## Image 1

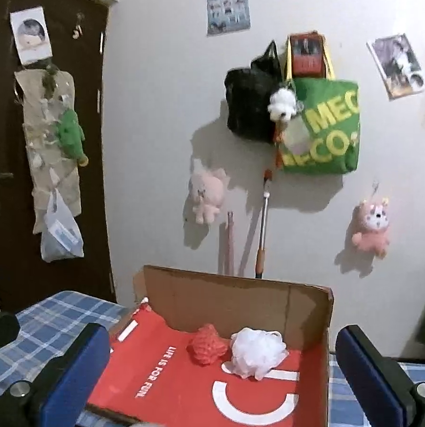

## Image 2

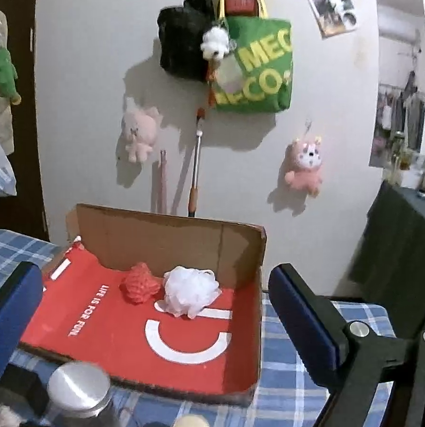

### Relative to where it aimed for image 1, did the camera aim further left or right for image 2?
right

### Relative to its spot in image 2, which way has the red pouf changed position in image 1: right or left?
right

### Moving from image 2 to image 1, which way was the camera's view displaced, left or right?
left

